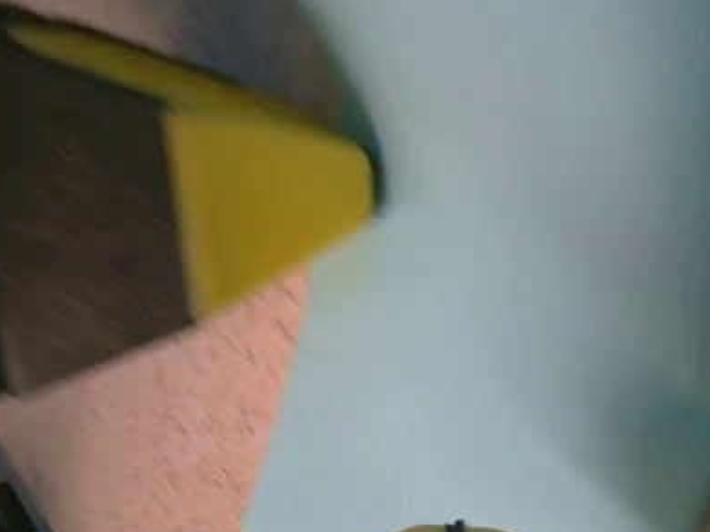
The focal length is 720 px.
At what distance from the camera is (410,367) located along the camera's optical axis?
5.43 inches

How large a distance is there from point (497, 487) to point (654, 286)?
0.05m

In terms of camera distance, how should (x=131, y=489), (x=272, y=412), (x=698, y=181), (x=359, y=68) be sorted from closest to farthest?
(x=698, y=181), (x=359, y=68), (x=272, y=412), (x=131, y=489)

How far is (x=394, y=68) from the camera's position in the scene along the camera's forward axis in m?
0.13

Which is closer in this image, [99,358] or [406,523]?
[99,358]

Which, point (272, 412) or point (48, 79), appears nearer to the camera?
point (48, 79)

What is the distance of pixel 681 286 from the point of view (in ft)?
0.29

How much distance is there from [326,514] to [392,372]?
0.162ft

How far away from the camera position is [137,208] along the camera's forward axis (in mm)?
114

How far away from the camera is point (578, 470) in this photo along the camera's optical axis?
10.6 centimetres

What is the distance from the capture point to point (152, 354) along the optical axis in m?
0.25

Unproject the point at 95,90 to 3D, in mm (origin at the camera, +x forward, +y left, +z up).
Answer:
(109, 37, 25)

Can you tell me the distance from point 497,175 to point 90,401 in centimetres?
26.2

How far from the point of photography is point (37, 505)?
44.9 centimetres

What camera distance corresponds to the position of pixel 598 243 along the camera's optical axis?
0.325 feet

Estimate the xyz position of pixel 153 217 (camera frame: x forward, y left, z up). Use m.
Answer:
(0.114, 0.030, 0.007)

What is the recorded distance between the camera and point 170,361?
24.0cm

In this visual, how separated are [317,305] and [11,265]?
0.06 meters

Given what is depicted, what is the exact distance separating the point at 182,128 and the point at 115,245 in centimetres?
2.1

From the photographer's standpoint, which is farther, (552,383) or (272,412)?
(272,412)

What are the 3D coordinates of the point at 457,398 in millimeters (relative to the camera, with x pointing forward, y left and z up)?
(127, -19, -24)

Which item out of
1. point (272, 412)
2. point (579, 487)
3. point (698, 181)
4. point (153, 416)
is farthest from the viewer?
point (153, 416)

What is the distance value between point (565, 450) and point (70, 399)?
0.29 metres
